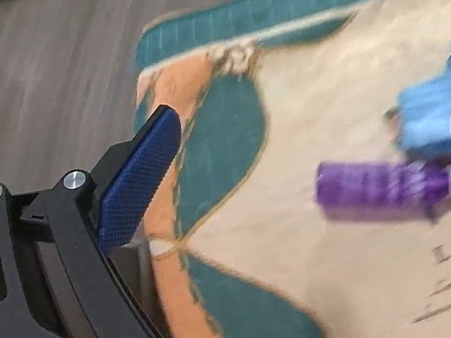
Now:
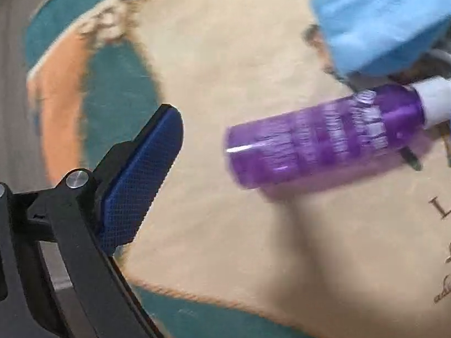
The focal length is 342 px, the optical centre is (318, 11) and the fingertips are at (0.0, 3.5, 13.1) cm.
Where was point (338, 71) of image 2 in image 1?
[403, 146]
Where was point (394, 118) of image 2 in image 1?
[431, 185]
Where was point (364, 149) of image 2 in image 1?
[405, 200]
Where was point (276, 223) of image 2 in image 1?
[325, 236]
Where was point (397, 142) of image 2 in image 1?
[427, 201]
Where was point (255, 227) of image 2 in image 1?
[308, 236]
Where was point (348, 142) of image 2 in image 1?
[397, 192]
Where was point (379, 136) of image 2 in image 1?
[418, 193]
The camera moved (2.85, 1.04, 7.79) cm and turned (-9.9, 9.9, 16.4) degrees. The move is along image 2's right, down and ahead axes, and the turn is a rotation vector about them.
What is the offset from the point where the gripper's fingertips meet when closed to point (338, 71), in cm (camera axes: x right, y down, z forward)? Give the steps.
In image 1: (403, 146)
Lens distortion: too large to triangulate
Depth by eye: about 16.6 cm
Right of the camera = (x - centre x) * depth / focal length = (338 - 318) * 16.6 / 342 = 1.0 cm
Down from the camera = (y - centre y) * depth / focal length = (71 - 11) * 16.6 / 342 = 2.9 cm
From the fingertips = (right, down, depth) - fingertips = (1.0, 2.9, 16.6) - (0.0, 3.5, 13.1) = (1.0, -0.6, 3.5) cm
Between the fingers? no
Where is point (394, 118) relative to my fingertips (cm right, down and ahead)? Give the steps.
In image 1: (431, 185)
Lens distortion: too large to triangulate
Depth by eye: about 14.1 cm
Right of the camera: about 3.3 cm
Down from the camera: about 4.7 cm
From the fingertips = (right, down, depth) - fingertips = (3.3, 4.7, 14.1) - (0.0, 3.5, 13.1) = (3.3, 1.2, 1.0) cm
Between the fingers? maybe
